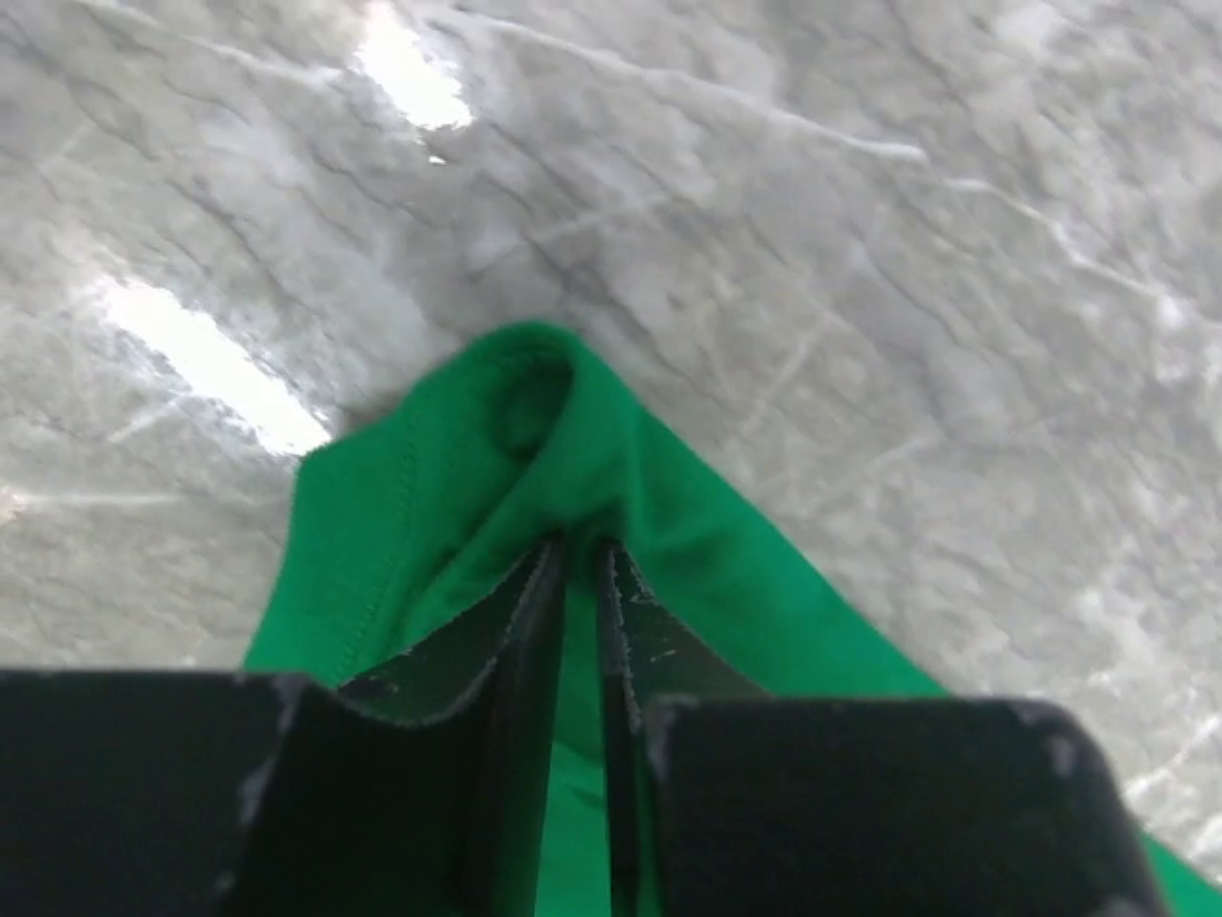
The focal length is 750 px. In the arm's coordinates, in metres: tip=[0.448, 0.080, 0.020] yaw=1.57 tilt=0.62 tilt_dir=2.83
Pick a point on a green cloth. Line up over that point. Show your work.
Green cloth: pixel (516, 444)
Spot straight below the gripper: (573, 538)
Offset right in the picture ≈ -0.012 m
Offset up in the picture ≈ 0.022 m
Picture right, in the arm's axes = (cos(yaw), sin(yaw)) = (cos(1.57), sin(1.57)) = (0.001, 1.000)
Picture up, in the arm's axes = (-sin(yaw), cos(yaw)) = (-1.000, 0.001)
Move = offset right × picture right + offset up × picture up = -0.012 × (0.001, 1.000) + 0.022 × (-1.000, 0.001) = (-0.022, -0.012) m
Goal = tip + move = (0.448, 0.080) + (-0.022, -0.012) = (0.426, 0.068) m
Length of the move = √((-0.022)² + (-0.012)²) = 0.025 m
Lined up before moving (within 0.02 m)? 0.025 ≥ 0.02, so no
